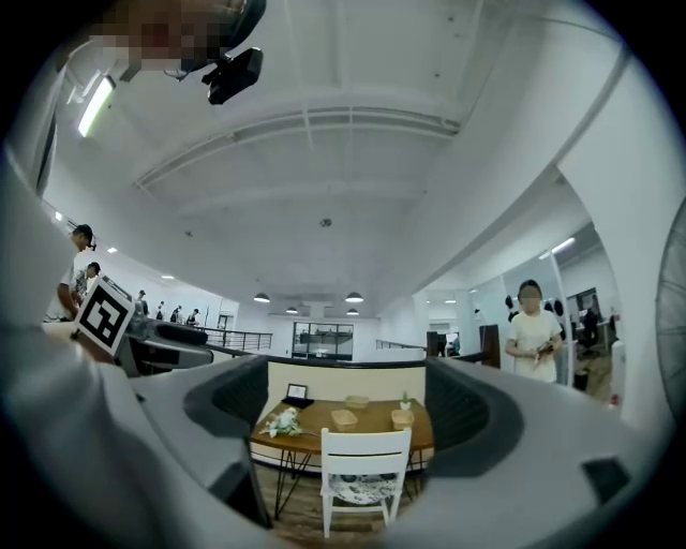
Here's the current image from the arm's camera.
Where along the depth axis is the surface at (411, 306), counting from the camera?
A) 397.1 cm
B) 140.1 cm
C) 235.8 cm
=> A) 397.1 cm
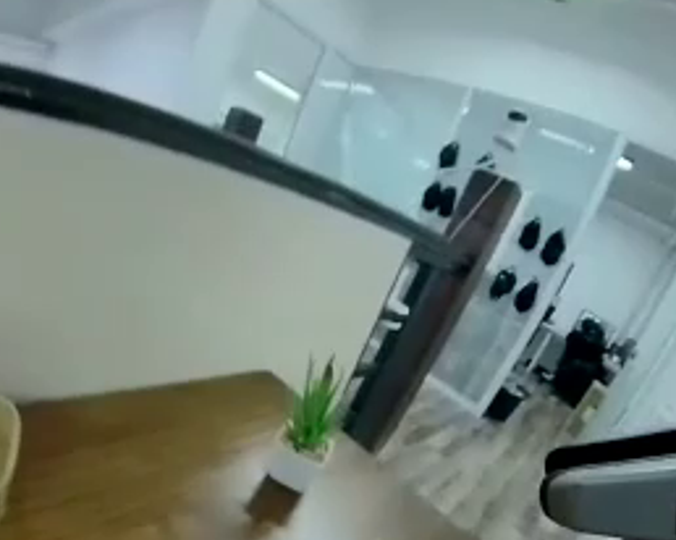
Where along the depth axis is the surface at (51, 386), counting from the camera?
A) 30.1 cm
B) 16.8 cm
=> A) 30.1 cm
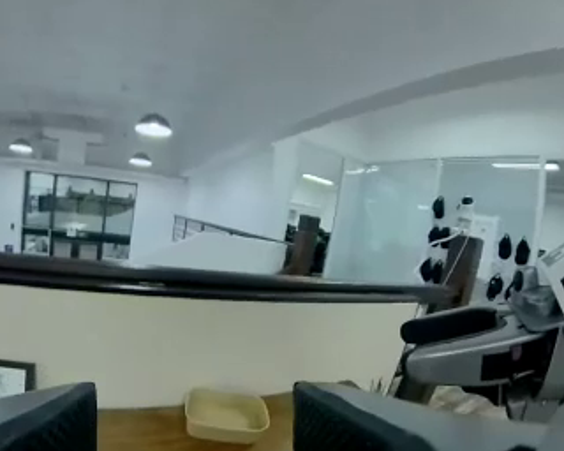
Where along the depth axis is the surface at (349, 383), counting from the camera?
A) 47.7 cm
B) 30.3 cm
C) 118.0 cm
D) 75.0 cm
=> D) 75.0 cm
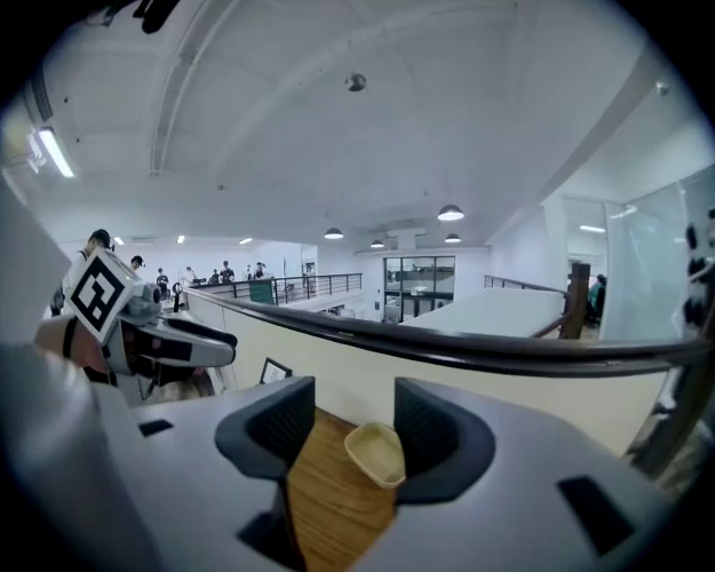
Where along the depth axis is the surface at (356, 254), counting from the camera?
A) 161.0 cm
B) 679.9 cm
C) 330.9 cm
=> B) 679.9 cm
